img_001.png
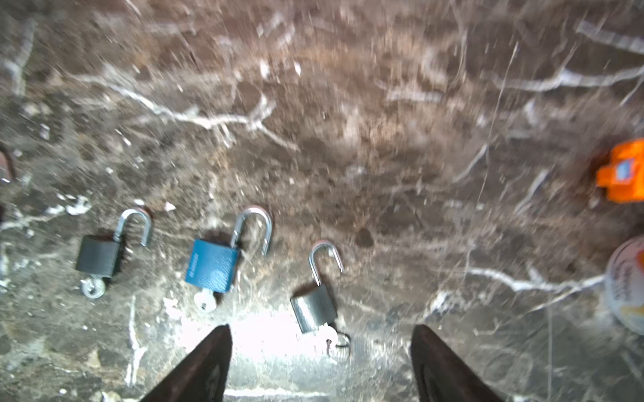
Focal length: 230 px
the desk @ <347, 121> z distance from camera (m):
0.20
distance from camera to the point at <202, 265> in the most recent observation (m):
0.18
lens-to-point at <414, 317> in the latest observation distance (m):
0.19
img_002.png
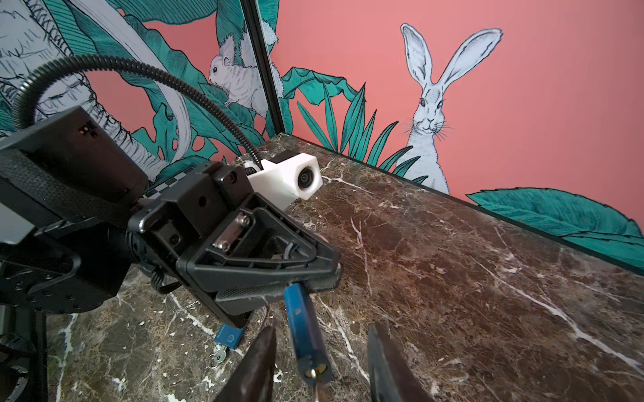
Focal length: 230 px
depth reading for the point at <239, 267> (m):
0.12
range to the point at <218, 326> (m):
0.37
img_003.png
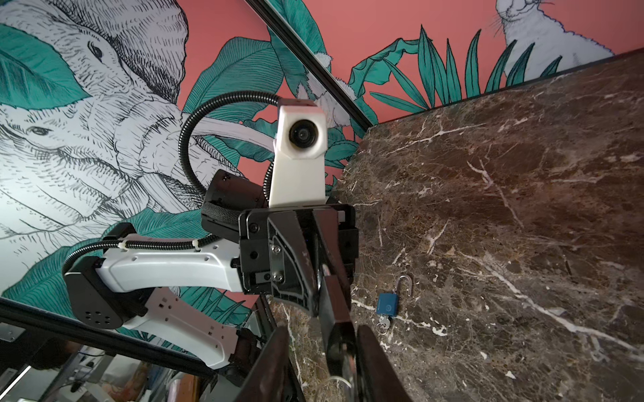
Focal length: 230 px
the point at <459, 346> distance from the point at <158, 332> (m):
0.46
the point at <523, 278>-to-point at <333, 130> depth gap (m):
0.58
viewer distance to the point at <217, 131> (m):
0.70
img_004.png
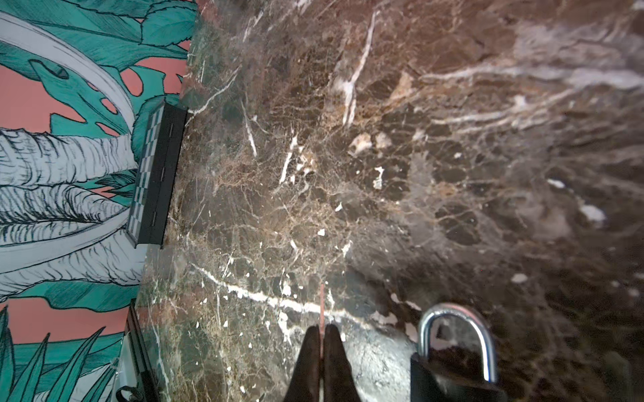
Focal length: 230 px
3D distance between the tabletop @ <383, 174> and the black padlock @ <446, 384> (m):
0.09
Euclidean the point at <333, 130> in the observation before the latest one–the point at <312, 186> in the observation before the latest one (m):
0.73
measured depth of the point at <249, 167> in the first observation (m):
0.20
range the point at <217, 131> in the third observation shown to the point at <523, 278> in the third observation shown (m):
0.77
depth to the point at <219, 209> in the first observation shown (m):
0.20
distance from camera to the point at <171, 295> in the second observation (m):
0.42
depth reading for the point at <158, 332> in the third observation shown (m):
0.37
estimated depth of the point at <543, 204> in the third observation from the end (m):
0.42
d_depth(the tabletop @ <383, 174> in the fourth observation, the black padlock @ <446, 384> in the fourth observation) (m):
0.04
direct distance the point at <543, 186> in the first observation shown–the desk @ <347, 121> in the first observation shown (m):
0.18
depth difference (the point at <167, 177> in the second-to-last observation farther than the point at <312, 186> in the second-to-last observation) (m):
0.47
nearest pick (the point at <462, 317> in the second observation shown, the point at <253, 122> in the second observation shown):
point at <462, 317> in the second observation shown
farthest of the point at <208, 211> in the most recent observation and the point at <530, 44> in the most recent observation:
point at <208, 211> in the most recent observation
